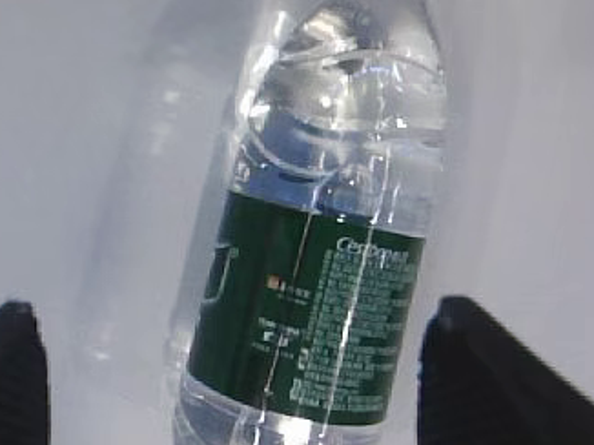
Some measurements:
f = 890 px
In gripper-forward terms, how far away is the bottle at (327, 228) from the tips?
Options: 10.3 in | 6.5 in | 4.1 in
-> 4.1 in
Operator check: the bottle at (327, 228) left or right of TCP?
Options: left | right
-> right
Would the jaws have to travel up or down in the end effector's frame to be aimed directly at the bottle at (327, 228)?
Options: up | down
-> down
